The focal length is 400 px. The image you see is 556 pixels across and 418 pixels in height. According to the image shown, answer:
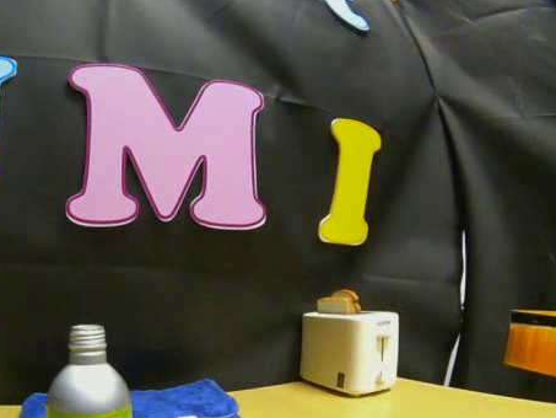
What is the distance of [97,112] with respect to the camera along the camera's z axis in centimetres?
55.3

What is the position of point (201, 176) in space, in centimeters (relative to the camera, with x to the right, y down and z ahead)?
(-12.1, -5.9, 63.2)

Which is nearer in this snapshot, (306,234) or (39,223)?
(39,223)

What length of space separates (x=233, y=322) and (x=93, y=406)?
45.9 centimetres

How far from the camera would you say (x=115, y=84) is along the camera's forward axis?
0.579 m

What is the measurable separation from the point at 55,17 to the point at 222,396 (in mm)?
772

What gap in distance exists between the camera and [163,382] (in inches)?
21.77

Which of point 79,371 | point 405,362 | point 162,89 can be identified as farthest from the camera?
point 405,362

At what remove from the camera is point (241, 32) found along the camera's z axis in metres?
0.759

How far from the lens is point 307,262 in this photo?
738 mm

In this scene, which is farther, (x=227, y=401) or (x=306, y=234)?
(x=306, y=234)

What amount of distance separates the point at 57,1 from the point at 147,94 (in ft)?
0.917

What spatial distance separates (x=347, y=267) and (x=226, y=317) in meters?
0.296

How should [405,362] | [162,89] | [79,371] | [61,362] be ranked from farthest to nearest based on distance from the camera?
1. [405,362]
2. [162,89]
3. [61,362]
4. [79,371]

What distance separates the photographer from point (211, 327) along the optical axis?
2.011ft

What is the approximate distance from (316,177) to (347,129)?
0.176 meters

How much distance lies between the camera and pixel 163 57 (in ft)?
2.112

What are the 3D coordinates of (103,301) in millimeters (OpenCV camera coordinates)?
(-253, 154, 517)

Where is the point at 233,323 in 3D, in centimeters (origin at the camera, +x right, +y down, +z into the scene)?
(-6.9, 21.7, 63.8)

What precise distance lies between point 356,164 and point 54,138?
1.953 ft

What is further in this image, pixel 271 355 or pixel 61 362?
pixel 271 355

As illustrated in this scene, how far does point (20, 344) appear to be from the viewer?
0.437 meters

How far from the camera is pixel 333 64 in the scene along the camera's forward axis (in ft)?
2.903
